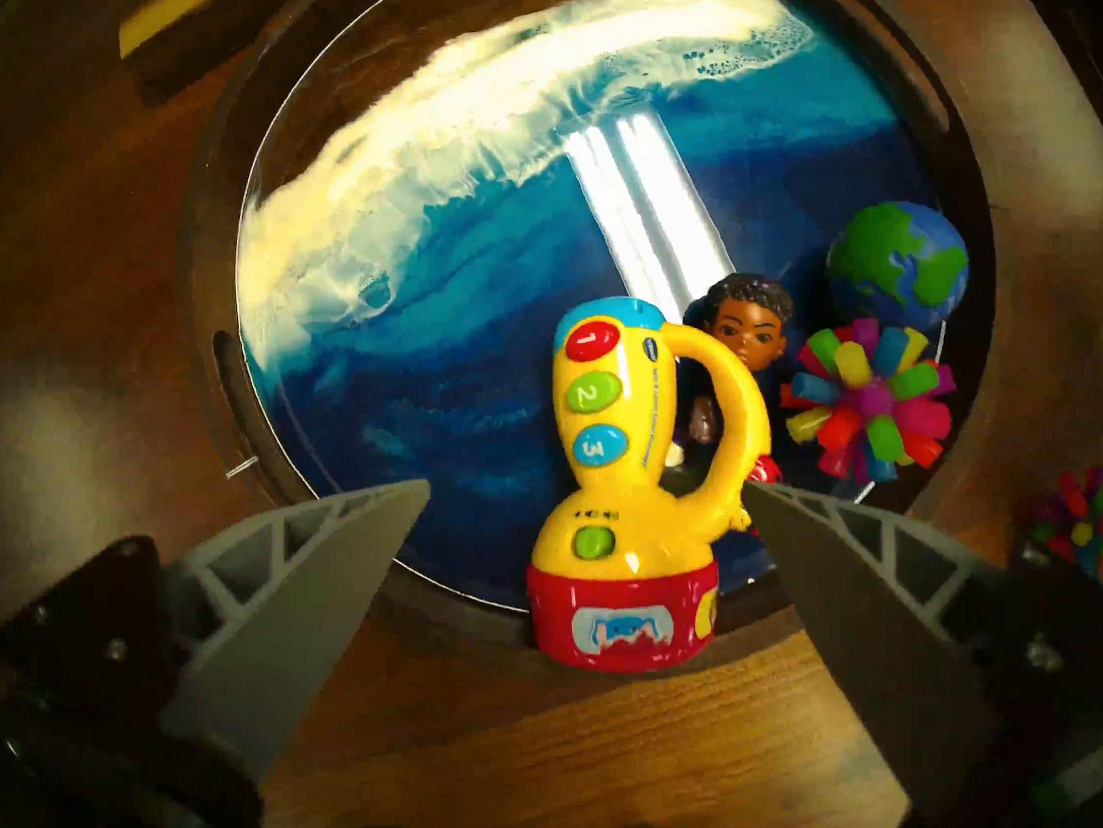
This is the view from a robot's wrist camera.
Turning the camera which way, right or left, would fail to move the blue-green globe ball at 899,259 toward the centre of the frame?
left

If this photo were cut into a left photo and a right photo, which one, right or left, would the blue-green globe ball at 899,259 mostly be missing from?
left

Rotate the picture 90 degrees clockwise: which edge, bottom or top, is the multicoloured spiky ball at 863,392 now closer to?
bottom

